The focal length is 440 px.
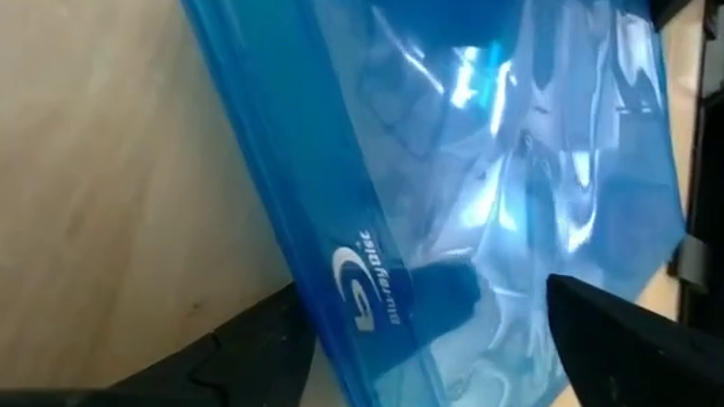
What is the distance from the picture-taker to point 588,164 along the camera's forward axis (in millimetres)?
171

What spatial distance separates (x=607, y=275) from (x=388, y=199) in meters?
0.126

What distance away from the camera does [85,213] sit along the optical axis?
0.262 ft

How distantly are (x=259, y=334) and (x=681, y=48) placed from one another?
0.896 feet

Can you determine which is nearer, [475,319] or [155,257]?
[155,257]

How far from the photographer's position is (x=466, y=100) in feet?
0.427

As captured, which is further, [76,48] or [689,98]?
[689,98]

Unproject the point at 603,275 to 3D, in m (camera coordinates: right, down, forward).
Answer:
(0.104, 0.031, 0.183)

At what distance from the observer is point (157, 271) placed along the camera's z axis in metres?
0.086

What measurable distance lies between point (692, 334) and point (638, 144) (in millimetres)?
156

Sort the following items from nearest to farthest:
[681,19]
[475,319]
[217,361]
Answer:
[217,361] < [475,319] < [681,19]

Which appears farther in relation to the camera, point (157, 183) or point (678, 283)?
point (678, 283)

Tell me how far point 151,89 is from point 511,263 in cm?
11.5

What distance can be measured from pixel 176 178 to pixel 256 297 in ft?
0.099

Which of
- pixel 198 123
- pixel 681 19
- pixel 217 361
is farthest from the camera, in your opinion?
pixel 681 19

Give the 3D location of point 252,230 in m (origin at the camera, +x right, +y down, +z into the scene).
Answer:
(-0.024, 0.006, 0.097)

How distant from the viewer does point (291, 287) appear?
0.099 m

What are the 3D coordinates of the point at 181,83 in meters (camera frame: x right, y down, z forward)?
(-0.035, -0.024, 0.089)

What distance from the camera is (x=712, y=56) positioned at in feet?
0.850

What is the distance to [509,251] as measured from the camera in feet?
0.471

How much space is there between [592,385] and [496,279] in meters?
0.057

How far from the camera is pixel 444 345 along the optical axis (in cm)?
12.7

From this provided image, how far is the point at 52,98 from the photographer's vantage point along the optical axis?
0.078 metres
